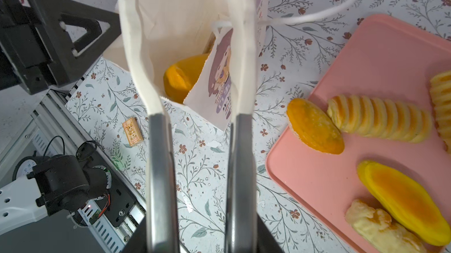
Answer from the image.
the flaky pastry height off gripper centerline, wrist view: down 186 mm
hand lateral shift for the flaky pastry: right 267 mm
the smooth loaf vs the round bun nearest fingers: the round bun
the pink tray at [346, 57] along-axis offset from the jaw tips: 321 mm
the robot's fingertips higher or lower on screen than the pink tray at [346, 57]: lower
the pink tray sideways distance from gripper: right 295 mm
